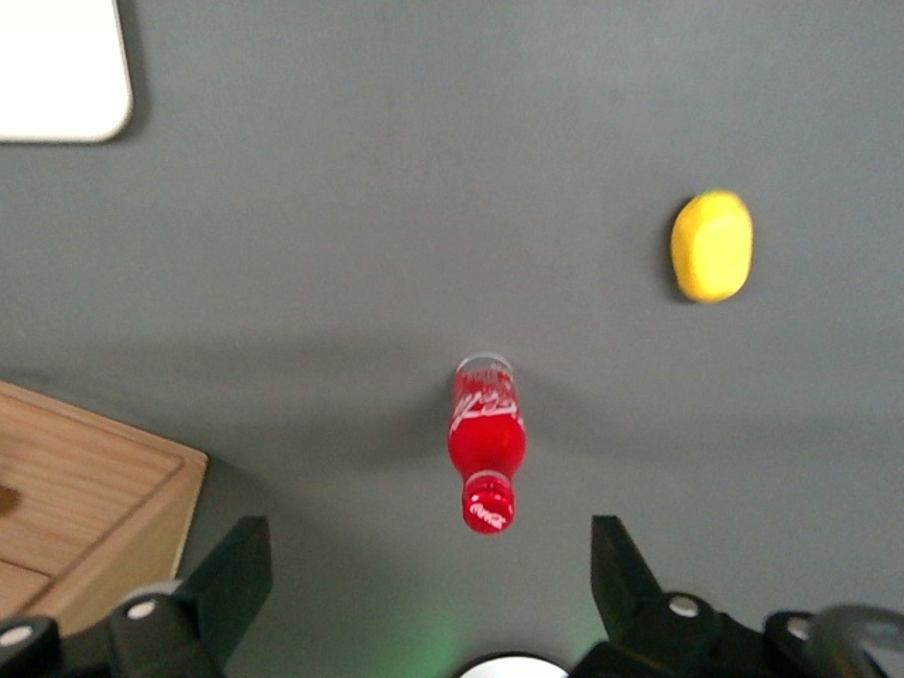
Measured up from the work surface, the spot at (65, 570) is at 165 mm.
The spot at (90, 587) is 165 mm above the work surface.
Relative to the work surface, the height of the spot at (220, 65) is 0 mm.
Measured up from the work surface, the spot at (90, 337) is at 0 mm.
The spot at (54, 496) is 113 mm above the work surface.
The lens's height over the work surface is 430 mm.
